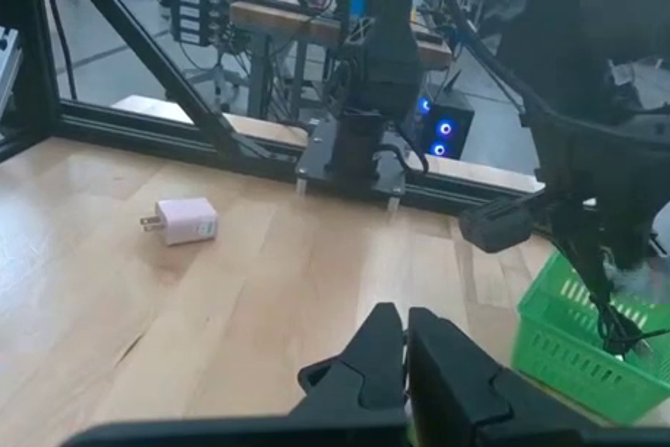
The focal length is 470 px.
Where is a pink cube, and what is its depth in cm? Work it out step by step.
Pixel: (180, 221)
Edges: (142, 226), (216, 215)
Size in the image = √((216 − 142)² + (226 − 215)²) = 75 px
Real size ≈ 6.3 cm
Distance from the camera = focal length × real size / size in the image = 470 × 6.3 / 75 = 39.5 cm
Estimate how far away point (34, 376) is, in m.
0.28
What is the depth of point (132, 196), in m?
0.47
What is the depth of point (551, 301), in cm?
42.7
